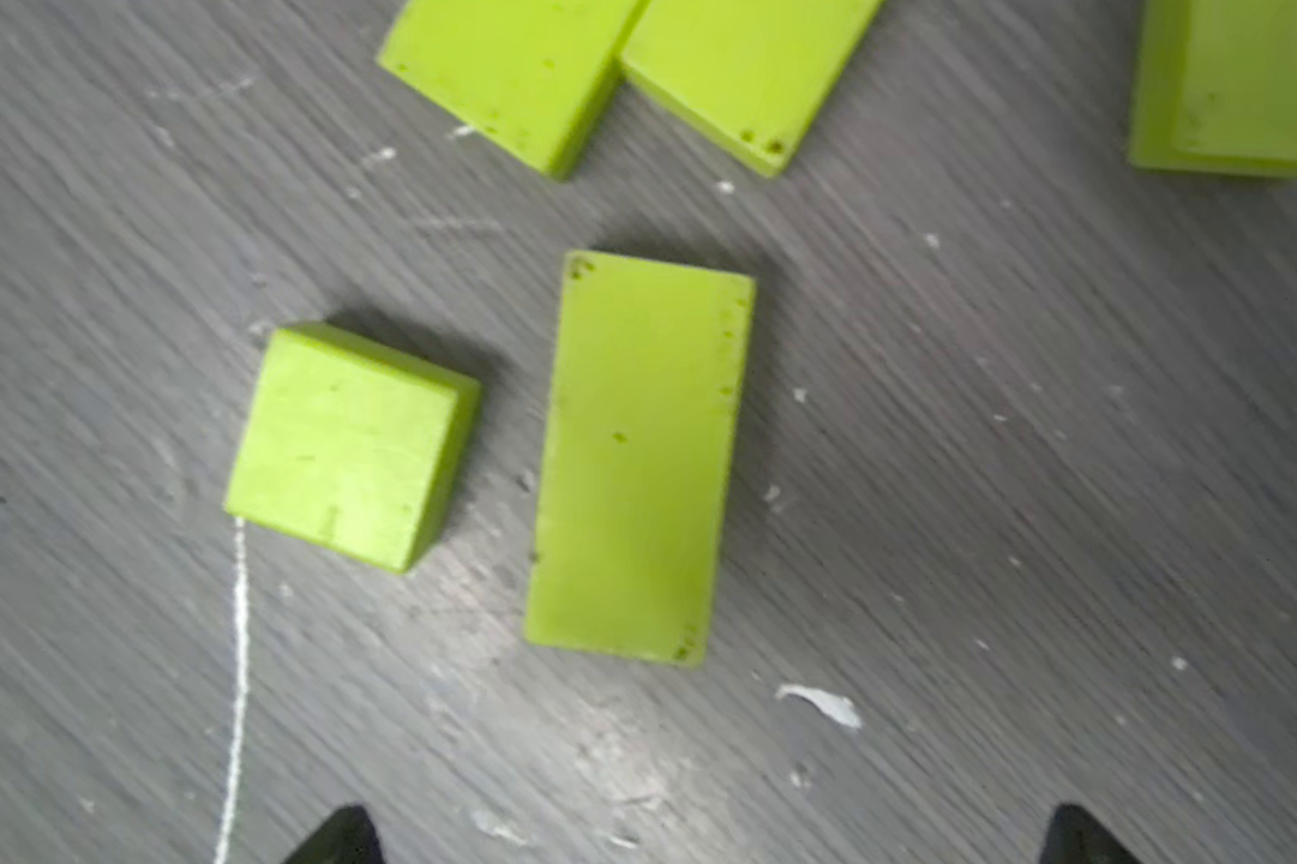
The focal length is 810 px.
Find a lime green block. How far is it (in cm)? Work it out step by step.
Pixel: (636, 457)
Opposite edges: (608, 653), (664, 261)
Apparent span = sqrt((664 - 608)^2 + (653 - 261)^2) = 396 px
Real span ≈ 5.8 cm
Depth = focal length * real span / apparent span = 810 * 5.8 / 396 = 11.9 cm
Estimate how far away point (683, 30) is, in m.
0.120
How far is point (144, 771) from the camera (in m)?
0.147
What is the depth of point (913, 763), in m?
0.147
